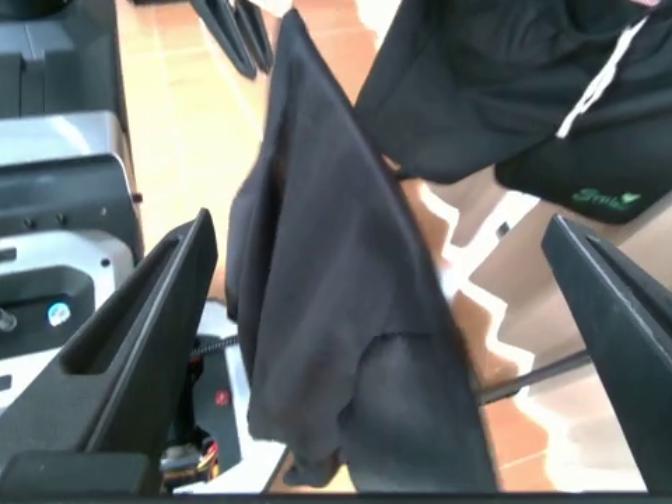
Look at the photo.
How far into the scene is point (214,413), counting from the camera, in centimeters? 102.0 centimeters.
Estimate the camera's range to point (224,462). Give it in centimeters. 97.2 centimeters.
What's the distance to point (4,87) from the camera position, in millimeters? 437 millimeters.
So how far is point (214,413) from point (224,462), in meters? 0.107 meters.
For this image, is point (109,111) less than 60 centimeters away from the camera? Yes.
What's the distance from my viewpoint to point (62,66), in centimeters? 45.7 centimeters.
